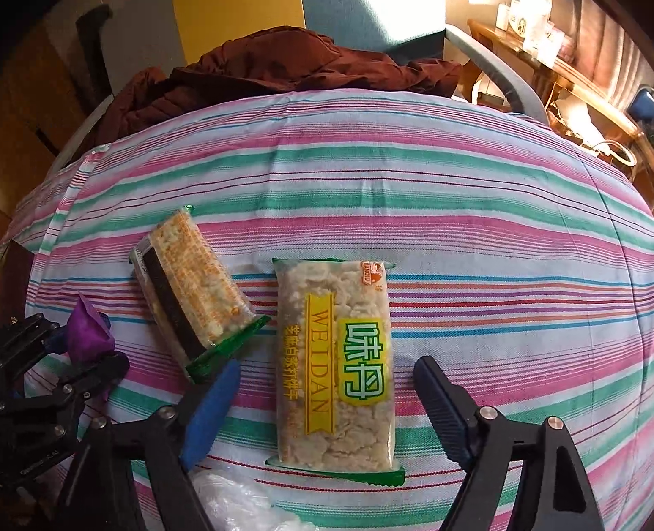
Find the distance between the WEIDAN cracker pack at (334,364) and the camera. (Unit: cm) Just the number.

9.9

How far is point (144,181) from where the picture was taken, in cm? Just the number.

19.2

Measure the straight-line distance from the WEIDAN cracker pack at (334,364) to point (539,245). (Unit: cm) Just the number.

15.5

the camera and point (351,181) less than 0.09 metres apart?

no

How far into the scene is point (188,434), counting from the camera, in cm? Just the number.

5.7

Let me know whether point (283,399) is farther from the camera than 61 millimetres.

yes

